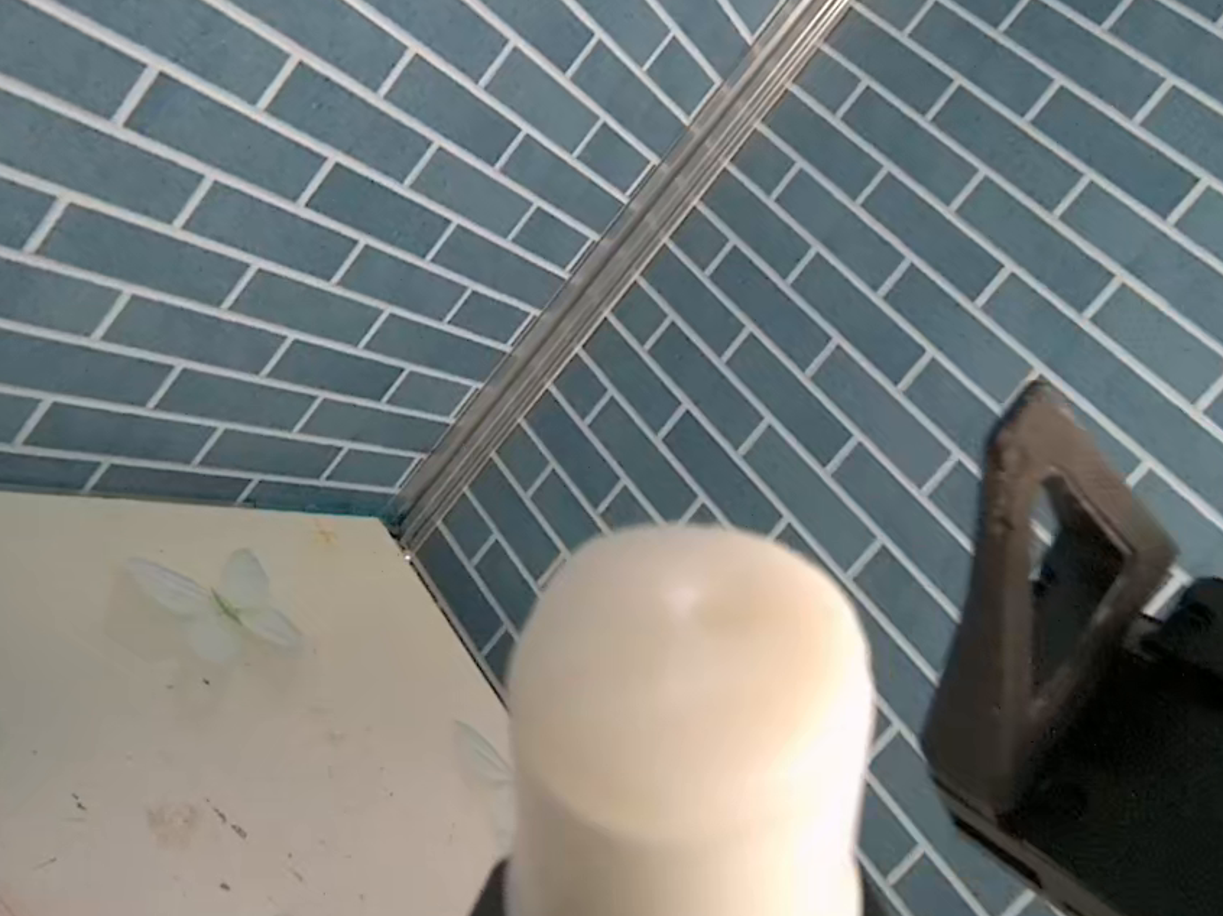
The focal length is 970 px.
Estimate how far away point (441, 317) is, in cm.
77.2
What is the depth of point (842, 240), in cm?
78.3
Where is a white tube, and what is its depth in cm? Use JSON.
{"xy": [690, 671], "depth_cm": 6.0}
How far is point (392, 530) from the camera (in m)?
0.875
